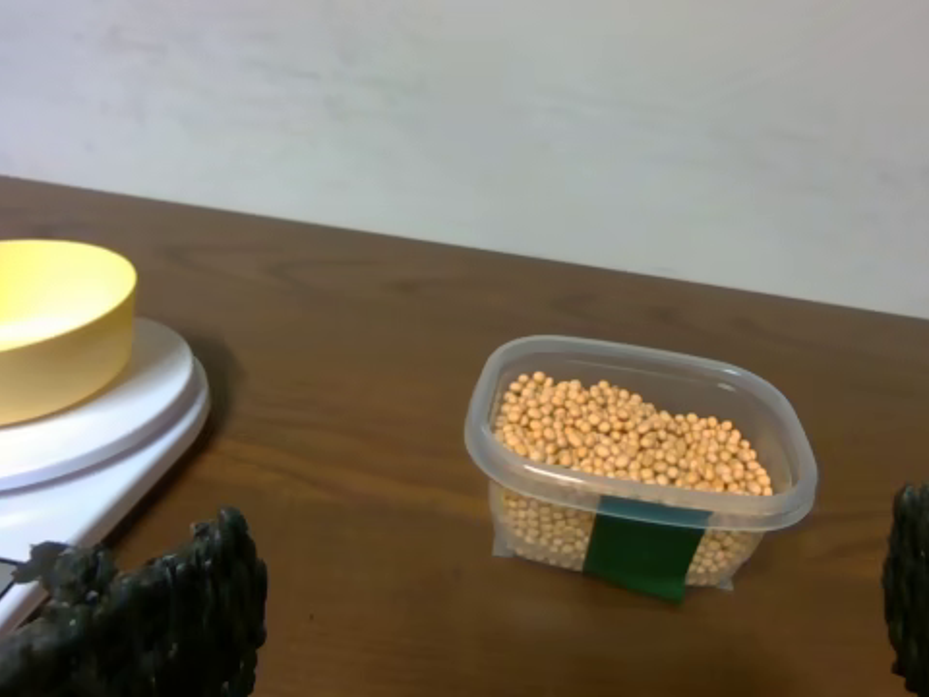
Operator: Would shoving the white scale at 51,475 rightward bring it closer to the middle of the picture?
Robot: yes
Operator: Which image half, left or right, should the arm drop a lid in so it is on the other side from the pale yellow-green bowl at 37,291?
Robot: right
